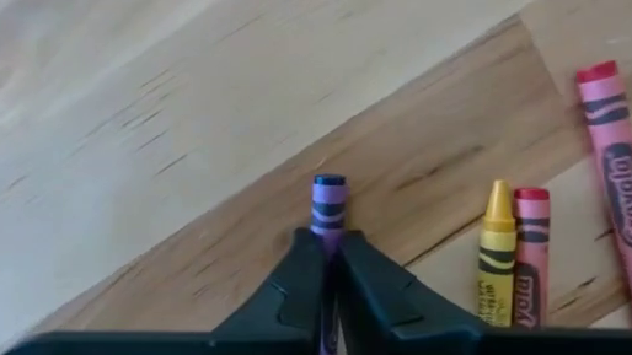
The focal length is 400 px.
Could you estimate how far the yellow crayon seen at (x=497, y=251) is from the camera? (Unit: millimeters) A rough figure will do. Just the number.
=> 93
Could you estimate how far the purple crayon seen at (x=327, y=192) is from the camera? (Unit: millimeters) A rough figure will do. Just the number.
=> 91
Could you estimate how far pixel (x=191, y=300) is from the camera? (Unit: millimeters) A rough figure will do. Just the number.
=> 97
Could you estimate how far pixel (x=521, y=265) is from the camera? (Unit: millimeters) A rough figure will do. Just the number.
=> 95
Could you estimate how far pixel (x=358, y=315) is from the camera? (Unit: millimeters) A rough figure will do. Just the number.
=> 76
Could you estimate how far pixel (x=86, y=231) is from the camera? (Unit: millimeters) A rough figure will do. Just the number.
=> 93
